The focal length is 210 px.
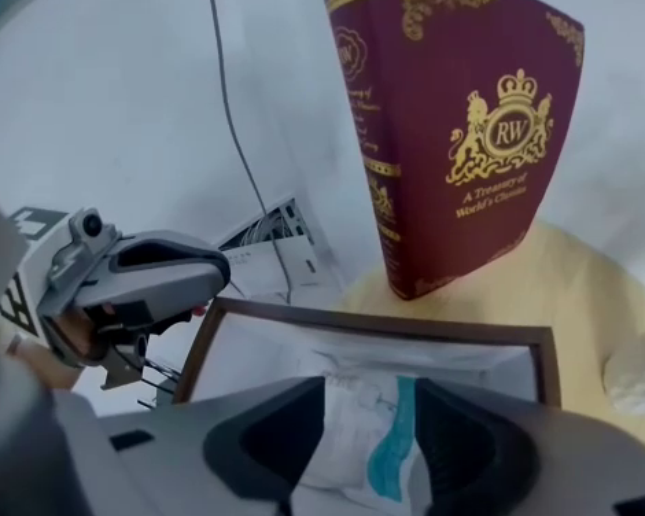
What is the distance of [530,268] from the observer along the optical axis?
0.502 ft

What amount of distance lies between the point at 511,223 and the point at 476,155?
9.9 cm

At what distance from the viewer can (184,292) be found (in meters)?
0.125

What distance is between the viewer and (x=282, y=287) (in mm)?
597

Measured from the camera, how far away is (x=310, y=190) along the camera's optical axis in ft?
1.929

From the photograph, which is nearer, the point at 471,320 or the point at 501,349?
the point at 501,349

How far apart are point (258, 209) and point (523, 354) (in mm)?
601

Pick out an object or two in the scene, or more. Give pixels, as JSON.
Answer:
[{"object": "packet", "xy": [372, 401]}]

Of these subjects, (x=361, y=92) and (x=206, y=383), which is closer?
(x=361, y=92)

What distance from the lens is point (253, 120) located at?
0.457 meters

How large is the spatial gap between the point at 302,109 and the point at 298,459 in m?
0.583

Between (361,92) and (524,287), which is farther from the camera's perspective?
(524,287)

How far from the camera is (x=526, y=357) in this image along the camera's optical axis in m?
0.060

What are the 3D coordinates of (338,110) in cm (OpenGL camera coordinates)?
(2.2, 32.1, -40.5)

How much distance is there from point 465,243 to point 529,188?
73 mm

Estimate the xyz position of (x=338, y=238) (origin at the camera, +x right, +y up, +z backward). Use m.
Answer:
(0.051, 0.066, -0.680)

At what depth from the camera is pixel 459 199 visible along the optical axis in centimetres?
11.0

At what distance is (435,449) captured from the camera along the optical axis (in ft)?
0.202
